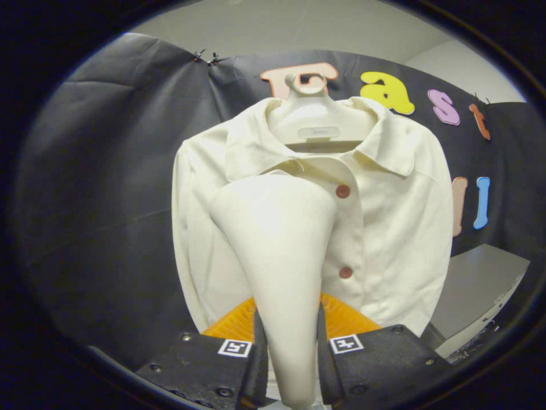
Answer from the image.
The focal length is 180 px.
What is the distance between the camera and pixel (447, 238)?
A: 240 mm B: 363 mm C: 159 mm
C
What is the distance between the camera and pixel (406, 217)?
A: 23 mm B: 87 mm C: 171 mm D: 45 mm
C
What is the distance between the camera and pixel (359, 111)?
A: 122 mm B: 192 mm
B
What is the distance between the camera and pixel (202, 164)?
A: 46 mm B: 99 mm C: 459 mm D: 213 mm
D
